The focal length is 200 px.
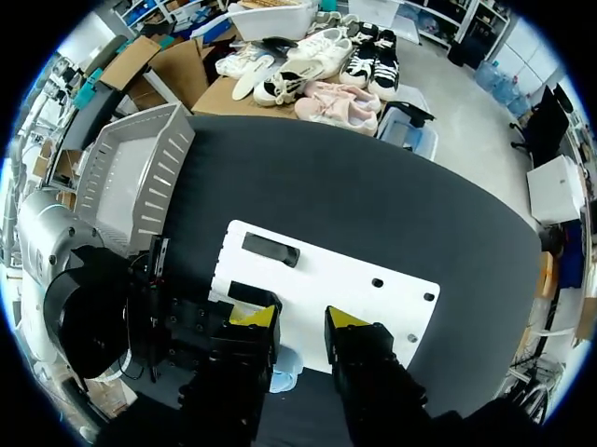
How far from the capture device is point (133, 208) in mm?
186

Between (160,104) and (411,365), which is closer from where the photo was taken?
(411,365)

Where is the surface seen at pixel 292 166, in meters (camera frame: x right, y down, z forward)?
(-0.014, -0.093, 0.258)

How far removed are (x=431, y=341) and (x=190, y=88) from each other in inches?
64.95

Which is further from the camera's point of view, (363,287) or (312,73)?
(312,73)

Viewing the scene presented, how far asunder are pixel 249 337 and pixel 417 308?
229 mm

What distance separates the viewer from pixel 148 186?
0.686ft

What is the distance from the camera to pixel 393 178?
24.4 centimetres

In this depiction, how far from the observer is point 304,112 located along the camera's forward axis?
490 millimetres

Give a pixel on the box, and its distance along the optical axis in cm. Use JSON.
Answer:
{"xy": [141, 177], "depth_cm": 18.7}

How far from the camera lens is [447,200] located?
9.20 inches

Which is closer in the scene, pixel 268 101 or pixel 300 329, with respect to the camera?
pixel 300 329

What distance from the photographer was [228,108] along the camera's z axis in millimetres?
563

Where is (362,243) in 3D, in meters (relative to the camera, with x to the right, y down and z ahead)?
(0.075, 0.012, 0.238)

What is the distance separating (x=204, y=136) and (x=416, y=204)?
1.160 feet

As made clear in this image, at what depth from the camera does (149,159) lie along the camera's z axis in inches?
7.51

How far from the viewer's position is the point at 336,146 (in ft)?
0.84

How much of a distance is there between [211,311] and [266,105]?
2.107 feet
